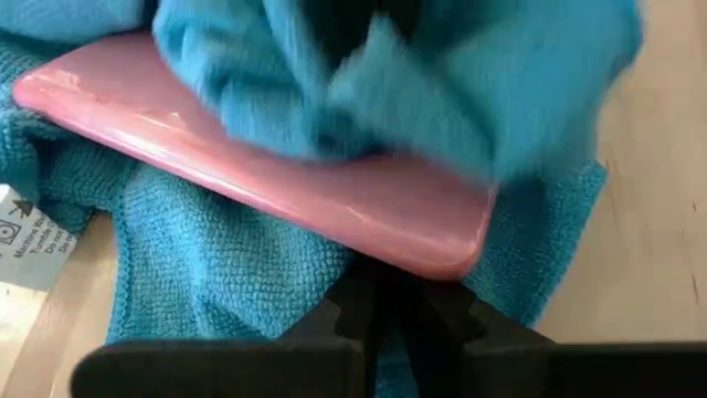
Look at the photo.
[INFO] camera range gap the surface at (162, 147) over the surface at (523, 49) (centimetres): 2.2
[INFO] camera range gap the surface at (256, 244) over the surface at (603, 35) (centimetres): 2.5
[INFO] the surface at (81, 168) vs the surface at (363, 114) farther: surface at (81, 168)
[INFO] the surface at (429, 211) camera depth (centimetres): 8.4
